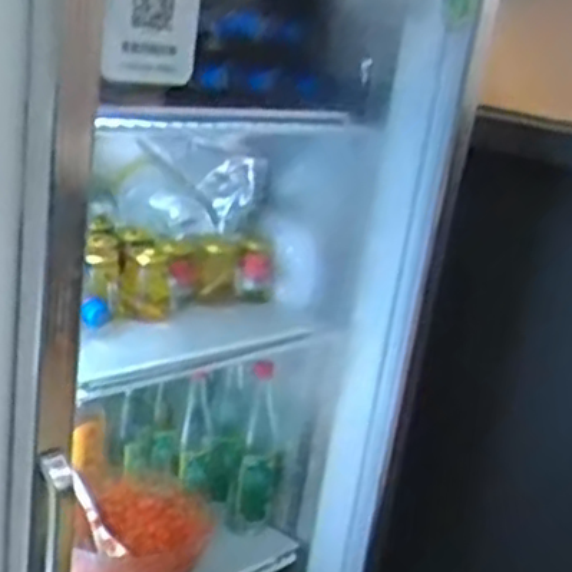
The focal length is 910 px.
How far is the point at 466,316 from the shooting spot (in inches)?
52.47

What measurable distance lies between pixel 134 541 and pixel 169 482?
0.09 m

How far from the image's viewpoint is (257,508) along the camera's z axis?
1.27m

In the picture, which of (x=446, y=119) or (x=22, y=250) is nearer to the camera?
(x=22, y=250)

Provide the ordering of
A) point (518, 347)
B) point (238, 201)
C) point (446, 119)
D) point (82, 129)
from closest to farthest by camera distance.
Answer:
point (82, 129)
point (446, 119)
point (238, 201)
point (518, 347)

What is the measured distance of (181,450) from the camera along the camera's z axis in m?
1.25

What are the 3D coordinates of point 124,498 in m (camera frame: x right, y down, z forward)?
(-0.217, 0.285, 1.206)

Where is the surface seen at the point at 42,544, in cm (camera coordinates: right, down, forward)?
(-21.2, 22.4, 77.7)

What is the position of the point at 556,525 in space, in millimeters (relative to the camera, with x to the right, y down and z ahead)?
(409, 361, 1372)

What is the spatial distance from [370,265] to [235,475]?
371 millimetres

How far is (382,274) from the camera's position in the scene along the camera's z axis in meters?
1.10

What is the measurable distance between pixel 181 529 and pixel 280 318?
316mm

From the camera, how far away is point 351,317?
1.15 meters

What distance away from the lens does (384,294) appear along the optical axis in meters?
1.11

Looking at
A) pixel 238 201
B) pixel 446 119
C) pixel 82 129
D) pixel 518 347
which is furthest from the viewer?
pixel 518 347

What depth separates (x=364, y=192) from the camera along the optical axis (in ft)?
3.60

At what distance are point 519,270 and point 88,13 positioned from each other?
2.511 feet

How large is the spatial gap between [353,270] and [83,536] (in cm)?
49.0

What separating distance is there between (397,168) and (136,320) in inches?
13.96

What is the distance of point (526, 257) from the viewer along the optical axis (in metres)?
1.23

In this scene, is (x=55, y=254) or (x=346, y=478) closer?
(x=55, y=254)

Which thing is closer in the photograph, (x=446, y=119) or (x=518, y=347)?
(x=446, y=119)

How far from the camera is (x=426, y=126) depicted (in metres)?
1.02
